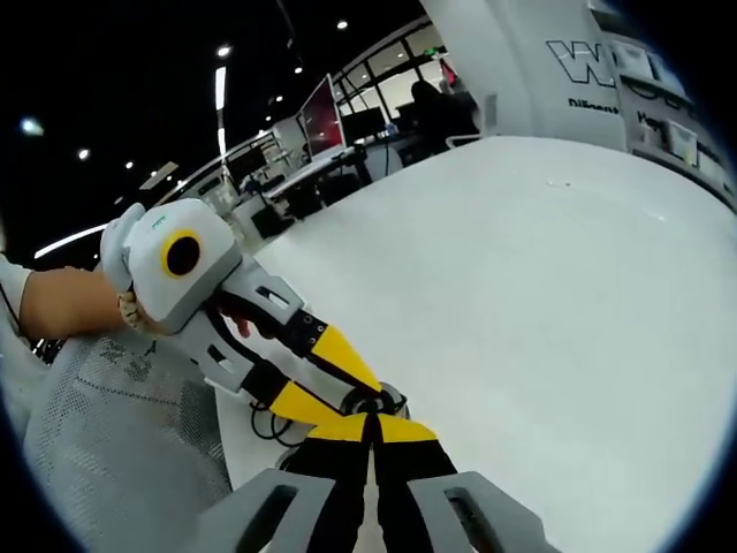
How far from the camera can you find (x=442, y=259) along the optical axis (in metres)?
0.250

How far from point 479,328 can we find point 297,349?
5.05 inches

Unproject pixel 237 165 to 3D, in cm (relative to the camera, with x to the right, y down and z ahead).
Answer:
(-196.4, -186.0, 283.0)

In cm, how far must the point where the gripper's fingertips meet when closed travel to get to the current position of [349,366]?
2.7

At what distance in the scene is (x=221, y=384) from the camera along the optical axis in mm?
113

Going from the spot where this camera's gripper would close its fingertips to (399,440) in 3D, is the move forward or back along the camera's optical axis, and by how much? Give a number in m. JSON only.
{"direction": "back", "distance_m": 0.049}

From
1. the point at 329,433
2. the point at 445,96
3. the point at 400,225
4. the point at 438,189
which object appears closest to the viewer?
the point at 329,433

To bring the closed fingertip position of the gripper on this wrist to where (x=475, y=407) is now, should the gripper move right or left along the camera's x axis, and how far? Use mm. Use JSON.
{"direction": "right", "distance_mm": 58}

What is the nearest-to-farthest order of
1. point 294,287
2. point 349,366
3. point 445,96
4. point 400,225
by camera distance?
1. point 349,366
2. point 294,287
3. point 400,225
4. point 445,96

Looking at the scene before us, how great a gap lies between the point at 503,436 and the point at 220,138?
5467 mm

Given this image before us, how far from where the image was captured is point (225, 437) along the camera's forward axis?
162 millimetres

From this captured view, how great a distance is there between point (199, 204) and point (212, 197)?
5.388 metres

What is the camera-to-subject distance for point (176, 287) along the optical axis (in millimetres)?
104

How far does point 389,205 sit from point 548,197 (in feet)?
0.933

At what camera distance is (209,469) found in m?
0.138

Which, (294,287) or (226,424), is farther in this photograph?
(294,287)

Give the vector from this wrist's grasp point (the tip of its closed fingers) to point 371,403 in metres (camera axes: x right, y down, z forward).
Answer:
(-0.004, 0.003, 0.005)

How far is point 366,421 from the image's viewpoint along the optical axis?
9.5 centimetres

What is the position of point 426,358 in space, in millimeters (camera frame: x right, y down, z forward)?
(39, 47, 166)

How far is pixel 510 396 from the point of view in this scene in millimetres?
120

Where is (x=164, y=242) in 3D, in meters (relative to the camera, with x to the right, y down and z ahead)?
(-0.109, -0.026, 0.092)

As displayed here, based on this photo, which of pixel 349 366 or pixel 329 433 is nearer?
pixel 329 433

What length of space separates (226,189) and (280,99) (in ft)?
6.976

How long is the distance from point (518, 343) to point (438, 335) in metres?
0.062

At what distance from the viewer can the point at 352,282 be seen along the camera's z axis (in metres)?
0.275

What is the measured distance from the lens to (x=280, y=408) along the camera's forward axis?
11.3 cm

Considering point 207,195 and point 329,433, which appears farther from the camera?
point 207,195
